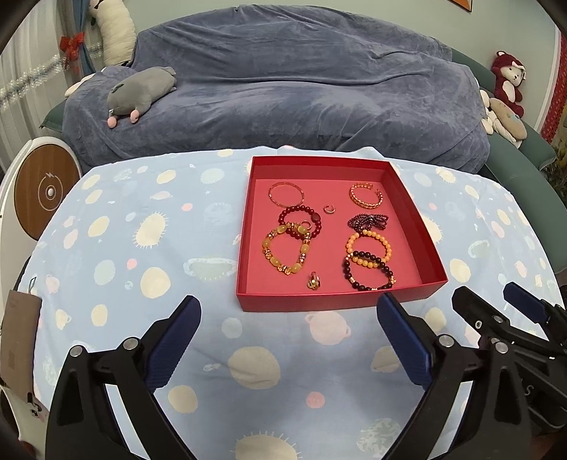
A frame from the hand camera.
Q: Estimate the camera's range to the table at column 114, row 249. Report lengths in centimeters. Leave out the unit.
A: 28.9
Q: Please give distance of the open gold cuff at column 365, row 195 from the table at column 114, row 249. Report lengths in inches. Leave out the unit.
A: 17.1
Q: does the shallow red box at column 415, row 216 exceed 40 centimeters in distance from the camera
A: No.
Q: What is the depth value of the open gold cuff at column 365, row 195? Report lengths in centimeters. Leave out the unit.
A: 37.3
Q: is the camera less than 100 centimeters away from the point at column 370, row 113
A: Yes.
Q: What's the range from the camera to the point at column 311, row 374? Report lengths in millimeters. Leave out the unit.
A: 199
